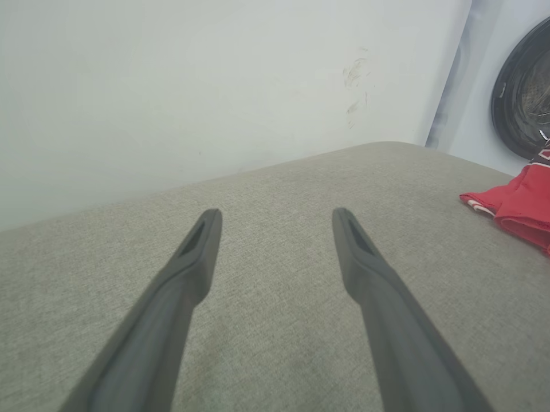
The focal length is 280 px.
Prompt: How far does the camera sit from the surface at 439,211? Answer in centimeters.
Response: Around 31.2 cm.

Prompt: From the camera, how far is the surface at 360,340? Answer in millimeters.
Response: The camera is 171 mm from the surface at 360,340.

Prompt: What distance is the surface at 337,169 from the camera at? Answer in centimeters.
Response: Roughly 41.9 cm from the viewpoint.

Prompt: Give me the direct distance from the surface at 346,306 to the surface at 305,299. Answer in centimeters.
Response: They're about 2.9 cm apart.

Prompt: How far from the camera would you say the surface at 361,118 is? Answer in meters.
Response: 0.793 m.

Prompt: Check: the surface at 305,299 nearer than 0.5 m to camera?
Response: Yes

